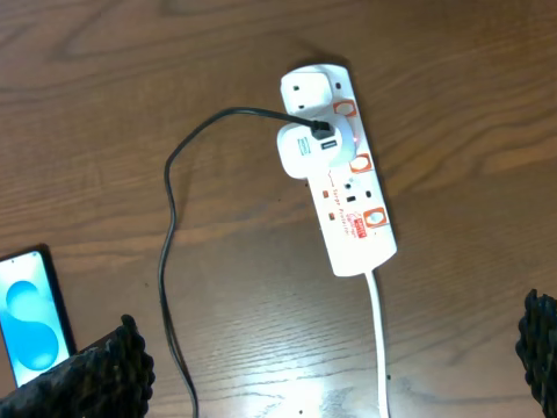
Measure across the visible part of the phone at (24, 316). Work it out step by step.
True size ≈ 7.6 cm
Edge pixels: (0, 323), (63, 306)
Apparent size = √((63 - 0)² + (323 - 306)²) = 65 px
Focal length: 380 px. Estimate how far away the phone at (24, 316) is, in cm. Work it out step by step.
Depth = focal length · true size / apparent size = 380 · 7.6 / 65 = 44.4 cm
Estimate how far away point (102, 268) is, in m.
0.416
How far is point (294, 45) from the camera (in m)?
0.396
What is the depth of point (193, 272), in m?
0.406
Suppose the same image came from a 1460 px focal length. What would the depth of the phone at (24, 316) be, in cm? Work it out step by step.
Depth = focal length · true size / apparent size = 1460 · 7.6 / 65 = 170.7 cm
